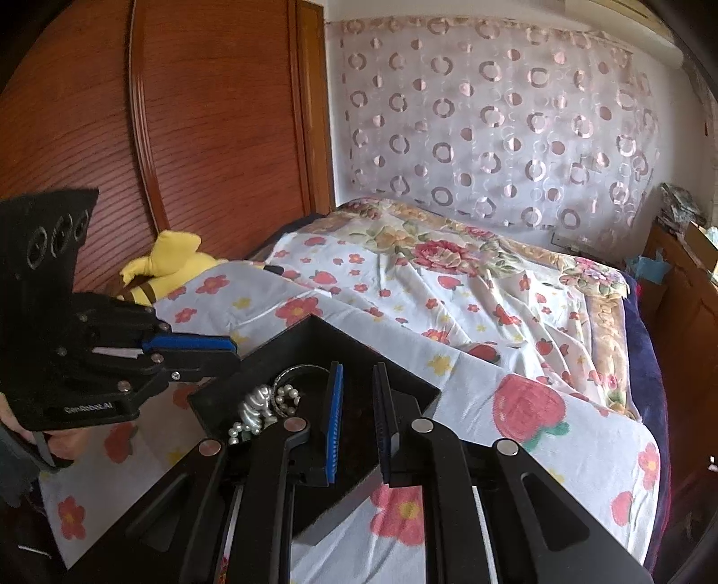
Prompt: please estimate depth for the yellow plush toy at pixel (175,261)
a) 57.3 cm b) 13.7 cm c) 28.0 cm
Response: a) 57.3 cm

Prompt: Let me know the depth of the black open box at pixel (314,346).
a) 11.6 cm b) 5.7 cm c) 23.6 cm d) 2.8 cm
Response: c) 23.6 cm

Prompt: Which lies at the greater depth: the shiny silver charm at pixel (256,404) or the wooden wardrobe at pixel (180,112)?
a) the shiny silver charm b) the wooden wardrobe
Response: b) the wooden wardrobe

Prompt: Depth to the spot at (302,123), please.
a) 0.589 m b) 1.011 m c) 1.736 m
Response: b) 1.011 m

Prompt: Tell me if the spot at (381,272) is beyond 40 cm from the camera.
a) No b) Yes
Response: b) Yes

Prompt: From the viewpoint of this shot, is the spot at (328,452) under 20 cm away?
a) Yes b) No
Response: a) Yes

